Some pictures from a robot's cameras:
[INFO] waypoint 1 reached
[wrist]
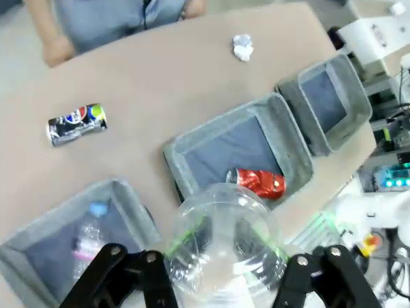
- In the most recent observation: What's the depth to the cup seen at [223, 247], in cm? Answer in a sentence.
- I'd estimate 11 cm.
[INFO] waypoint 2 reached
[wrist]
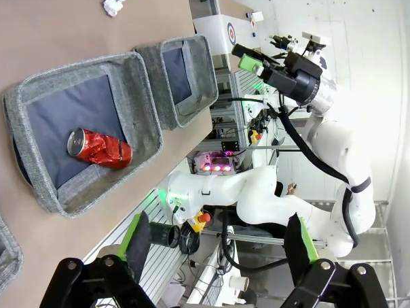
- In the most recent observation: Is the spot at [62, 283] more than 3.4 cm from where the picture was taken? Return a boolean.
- True
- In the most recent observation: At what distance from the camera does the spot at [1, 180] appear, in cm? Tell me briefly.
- 30 cm, roughly.
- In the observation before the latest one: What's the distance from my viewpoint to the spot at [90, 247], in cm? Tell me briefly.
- Close to 41 cm.
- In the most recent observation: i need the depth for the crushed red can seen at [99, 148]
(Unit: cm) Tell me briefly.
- Depth: 45 cm.
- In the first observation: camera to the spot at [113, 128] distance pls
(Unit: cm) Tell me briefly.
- Looks like 50 cm.
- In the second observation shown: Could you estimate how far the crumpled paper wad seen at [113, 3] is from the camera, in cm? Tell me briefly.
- Roughly 51 cm from the viewpoint.
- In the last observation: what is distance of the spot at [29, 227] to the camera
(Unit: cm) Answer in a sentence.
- I'd say 34 cm.
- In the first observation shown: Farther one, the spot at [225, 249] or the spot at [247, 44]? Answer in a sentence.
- The spot at [247, 44] is more distant.
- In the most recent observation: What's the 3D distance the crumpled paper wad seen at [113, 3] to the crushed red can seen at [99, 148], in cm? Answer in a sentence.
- It's about 37 cm.
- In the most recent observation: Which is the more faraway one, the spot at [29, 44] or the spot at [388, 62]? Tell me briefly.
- the spot at [388, 62]
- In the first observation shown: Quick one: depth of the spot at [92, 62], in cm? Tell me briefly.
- About 50 cm.
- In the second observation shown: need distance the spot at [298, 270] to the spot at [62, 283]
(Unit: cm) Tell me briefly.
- Around 11 cm.
